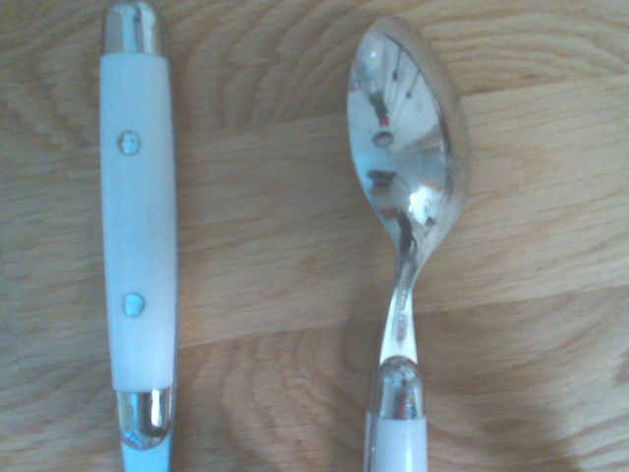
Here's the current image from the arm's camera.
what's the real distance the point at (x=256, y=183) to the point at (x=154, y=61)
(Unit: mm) 35
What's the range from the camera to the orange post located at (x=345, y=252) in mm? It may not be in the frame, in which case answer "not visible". not visible
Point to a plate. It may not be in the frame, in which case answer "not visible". not visible
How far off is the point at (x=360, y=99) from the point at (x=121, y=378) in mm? 81
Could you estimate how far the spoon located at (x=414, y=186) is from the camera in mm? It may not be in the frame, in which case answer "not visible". 130
